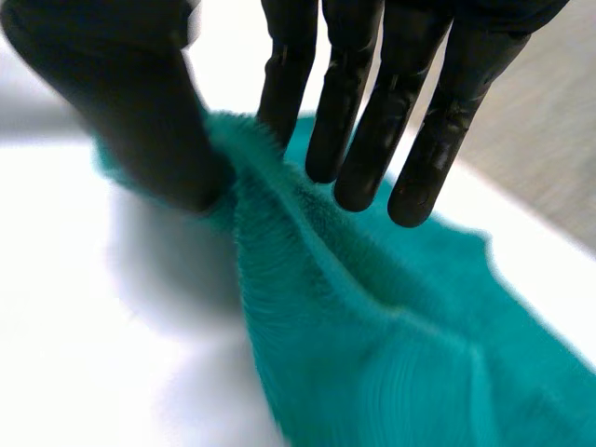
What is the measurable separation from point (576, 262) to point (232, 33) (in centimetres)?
72.6

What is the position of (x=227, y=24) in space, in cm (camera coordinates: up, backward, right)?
(38.5, -71.7, -13.2)

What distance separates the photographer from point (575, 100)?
586 mm

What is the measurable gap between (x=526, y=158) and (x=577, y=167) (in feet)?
0.255

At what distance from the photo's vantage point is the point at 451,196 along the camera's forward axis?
1.853ft

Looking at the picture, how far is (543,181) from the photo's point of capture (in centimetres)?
63.1

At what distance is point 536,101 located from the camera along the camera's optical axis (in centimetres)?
62.7

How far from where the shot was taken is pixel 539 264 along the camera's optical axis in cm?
48.2

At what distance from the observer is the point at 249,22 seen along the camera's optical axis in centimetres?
73.8

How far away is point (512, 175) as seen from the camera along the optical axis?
0.669 metres

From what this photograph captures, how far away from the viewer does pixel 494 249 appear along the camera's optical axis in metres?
0.467

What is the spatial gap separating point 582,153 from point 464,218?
10.29 inches

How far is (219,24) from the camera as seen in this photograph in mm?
708

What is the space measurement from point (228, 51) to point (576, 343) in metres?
0.737

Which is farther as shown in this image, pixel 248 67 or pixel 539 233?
pixel 248 67

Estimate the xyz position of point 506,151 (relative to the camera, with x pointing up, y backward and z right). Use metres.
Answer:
(0.128, -0.673, 0.391)

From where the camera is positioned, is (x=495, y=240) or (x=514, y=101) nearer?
(x=495, y=240)

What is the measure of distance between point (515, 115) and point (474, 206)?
0.720 ft

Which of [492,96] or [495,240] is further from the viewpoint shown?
[492,96]

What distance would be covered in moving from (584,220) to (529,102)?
8.62 inches

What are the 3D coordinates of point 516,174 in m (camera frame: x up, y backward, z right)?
(0.084, -0.664, 0.404)
